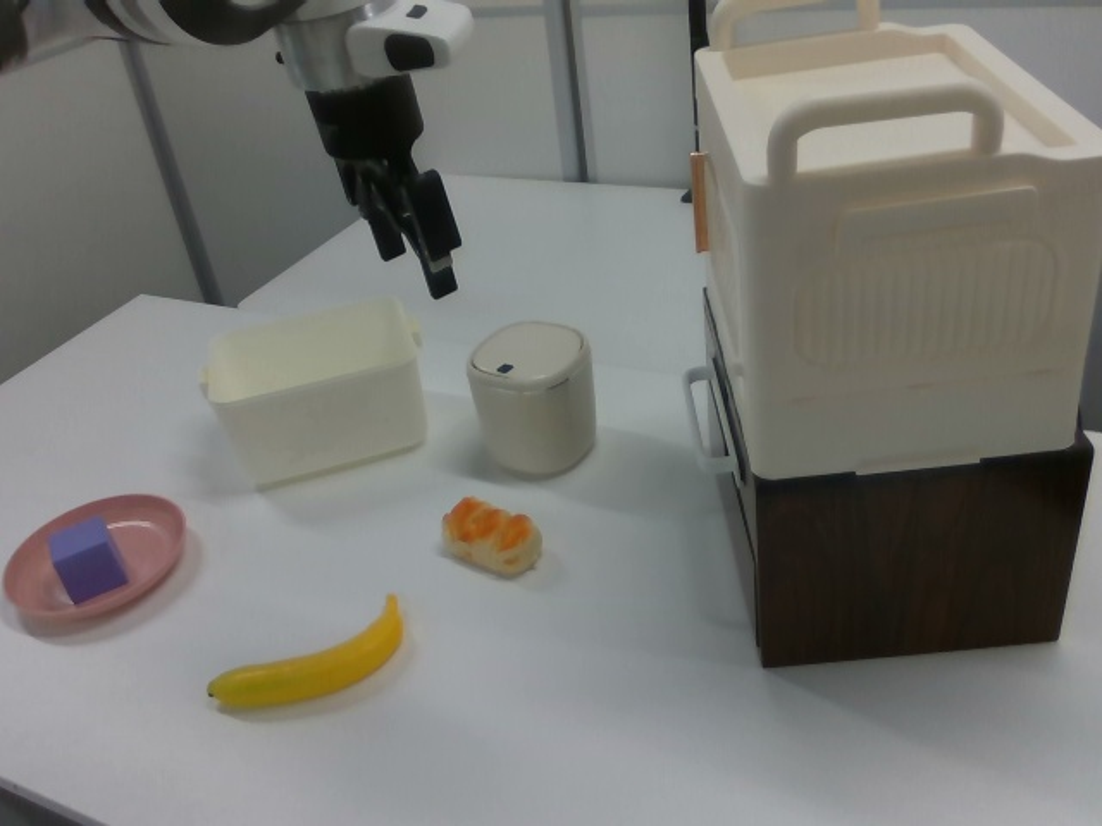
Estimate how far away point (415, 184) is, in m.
0.728
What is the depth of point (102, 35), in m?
0.673
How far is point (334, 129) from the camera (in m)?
0.730
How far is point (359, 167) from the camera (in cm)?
79.7
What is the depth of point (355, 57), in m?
0.689
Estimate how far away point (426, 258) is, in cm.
77.8
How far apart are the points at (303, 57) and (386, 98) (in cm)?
6.1
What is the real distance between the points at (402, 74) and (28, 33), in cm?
23.6
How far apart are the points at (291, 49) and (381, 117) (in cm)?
7.3
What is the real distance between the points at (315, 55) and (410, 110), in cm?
7.9
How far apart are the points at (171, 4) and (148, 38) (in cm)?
6.9
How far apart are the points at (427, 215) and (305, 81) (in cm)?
12.0
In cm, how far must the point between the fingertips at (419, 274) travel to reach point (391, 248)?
4.5
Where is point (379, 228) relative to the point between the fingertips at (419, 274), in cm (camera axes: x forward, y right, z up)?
1.3, -3.4, 3.9
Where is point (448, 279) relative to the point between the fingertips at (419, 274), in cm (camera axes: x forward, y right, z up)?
-4.7, 2.8, -1.0
